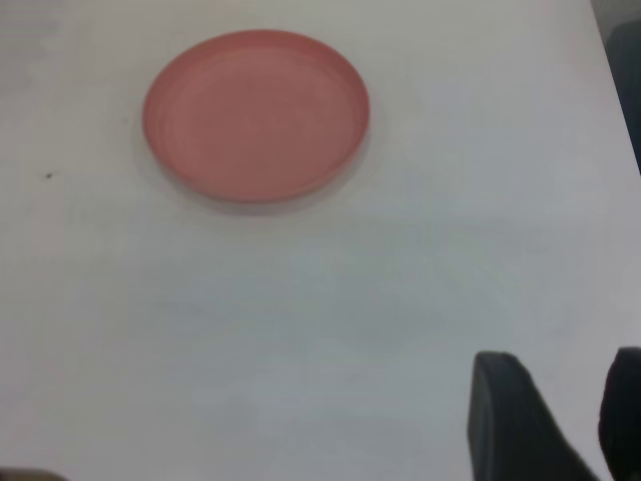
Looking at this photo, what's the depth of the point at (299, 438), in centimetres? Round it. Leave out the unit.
43
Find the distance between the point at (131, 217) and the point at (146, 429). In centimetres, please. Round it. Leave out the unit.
18
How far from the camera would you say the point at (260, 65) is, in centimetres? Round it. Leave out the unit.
60
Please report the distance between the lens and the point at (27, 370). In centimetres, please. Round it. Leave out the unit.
46
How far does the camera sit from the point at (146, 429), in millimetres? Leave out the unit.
433
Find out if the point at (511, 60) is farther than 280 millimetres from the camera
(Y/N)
Y
